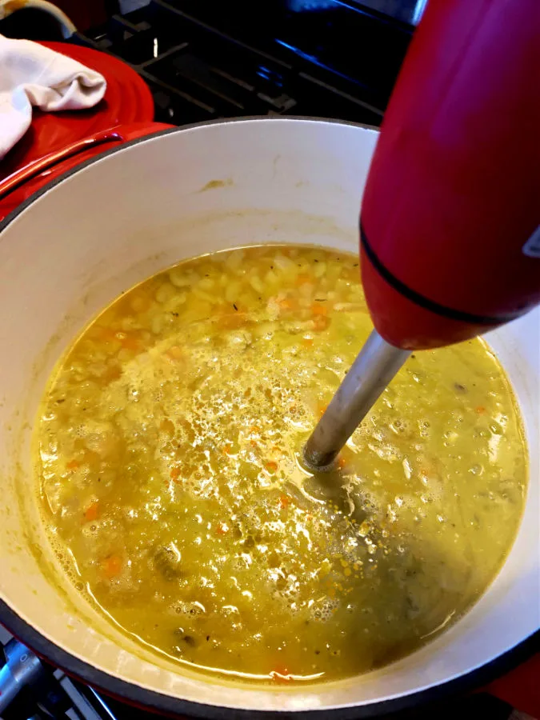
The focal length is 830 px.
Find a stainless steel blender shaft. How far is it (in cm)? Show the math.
Location: (354, 400)
Opposite edges: (310, 467), (389, 344)
Apparent size = √((389 − 310)² + (467 − 344)²) = 146 px
Real size ≈ 8.0 cm
Distance from the camera = focal length × real size ÷ apparent size = 830 × 8.0 ÷ 146 = 45.5 cm
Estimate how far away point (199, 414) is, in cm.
61.7
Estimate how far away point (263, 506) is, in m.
0.568
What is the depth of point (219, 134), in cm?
64.8
